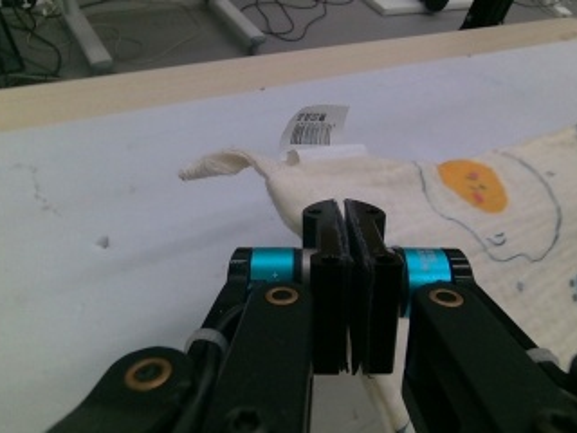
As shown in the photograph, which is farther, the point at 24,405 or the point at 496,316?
the point at 24,405

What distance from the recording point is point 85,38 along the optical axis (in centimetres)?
136.3

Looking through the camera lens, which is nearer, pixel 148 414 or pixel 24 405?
pixel 148 414

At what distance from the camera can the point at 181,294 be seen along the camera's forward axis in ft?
0.544

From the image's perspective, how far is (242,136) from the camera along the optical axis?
237 mm

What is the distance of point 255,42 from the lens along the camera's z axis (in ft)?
5.089

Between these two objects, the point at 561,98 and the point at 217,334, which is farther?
the point at 561,98

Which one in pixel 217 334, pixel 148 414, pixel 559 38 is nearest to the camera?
pixel 148 414

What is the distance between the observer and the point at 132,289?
165 mm

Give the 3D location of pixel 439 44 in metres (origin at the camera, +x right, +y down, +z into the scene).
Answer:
(0.145, -0.166, 0.370)

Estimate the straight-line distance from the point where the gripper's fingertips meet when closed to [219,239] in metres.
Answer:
0.087

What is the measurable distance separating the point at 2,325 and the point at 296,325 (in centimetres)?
14.1

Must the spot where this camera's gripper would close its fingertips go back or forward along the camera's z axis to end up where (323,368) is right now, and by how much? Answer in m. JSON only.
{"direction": "back", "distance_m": 0.031}

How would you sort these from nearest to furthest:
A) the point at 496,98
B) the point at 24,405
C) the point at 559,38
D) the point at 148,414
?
the point at 148,414, the point at 24,405, the point at 496,98, the point at 559,38

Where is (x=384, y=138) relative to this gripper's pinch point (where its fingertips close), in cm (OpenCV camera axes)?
(4.9, -5.8, 13.8)

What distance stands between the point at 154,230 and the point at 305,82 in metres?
0.163

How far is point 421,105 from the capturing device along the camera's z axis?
28.2cm

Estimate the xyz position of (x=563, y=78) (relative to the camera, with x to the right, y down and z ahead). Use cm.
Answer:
(24.6, -12.3, 33.9)

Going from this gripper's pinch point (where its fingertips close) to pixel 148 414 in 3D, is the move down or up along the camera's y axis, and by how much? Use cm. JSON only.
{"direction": "down", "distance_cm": 1.7}

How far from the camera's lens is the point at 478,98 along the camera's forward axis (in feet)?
0.977

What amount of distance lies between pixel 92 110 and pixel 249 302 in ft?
0.722

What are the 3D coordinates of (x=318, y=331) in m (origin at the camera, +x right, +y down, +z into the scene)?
(0.006, 0.024, 0.081)

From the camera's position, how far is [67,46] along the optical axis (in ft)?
4.789

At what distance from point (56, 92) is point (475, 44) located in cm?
36.7

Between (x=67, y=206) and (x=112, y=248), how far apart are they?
35 millimetres

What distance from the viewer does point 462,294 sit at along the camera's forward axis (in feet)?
0.234

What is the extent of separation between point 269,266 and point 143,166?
151 millimetres
